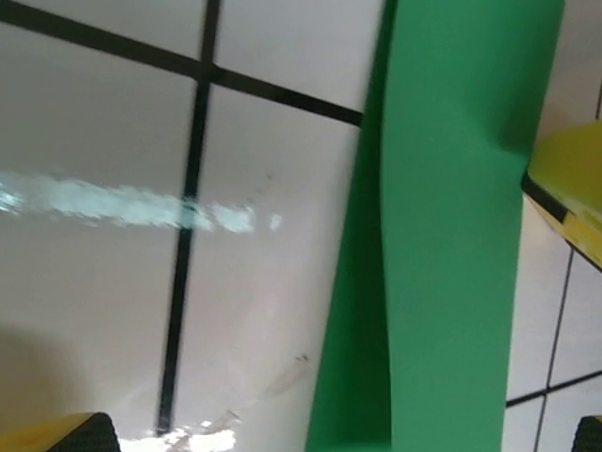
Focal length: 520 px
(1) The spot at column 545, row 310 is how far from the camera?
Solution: 22.8 centimeters, roughly.
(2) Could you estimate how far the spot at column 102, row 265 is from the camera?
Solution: Its depth is about 10.3 centimeters.
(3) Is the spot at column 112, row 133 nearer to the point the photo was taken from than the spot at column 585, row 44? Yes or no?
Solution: yes
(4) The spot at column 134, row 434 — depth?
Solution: 11.1 centimeters from the camera.
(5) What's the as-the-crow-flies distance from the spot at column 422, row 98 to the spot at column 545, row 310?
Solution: Just about 13.1 centimeters.
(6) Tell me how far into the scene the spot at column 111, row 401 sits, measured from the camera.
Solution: Looks like 10.7 centimeters.
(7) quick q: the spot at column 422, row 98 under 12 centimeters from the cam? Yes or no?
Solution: no
